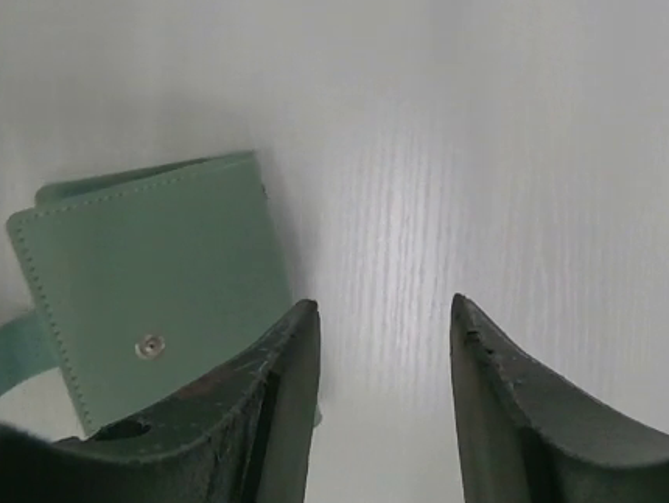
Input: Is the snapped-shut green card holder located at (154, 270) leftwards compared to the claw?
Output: yes
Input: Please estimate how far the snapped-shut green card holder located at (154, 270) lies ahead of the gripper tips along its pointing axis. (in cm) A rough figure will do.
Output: 4
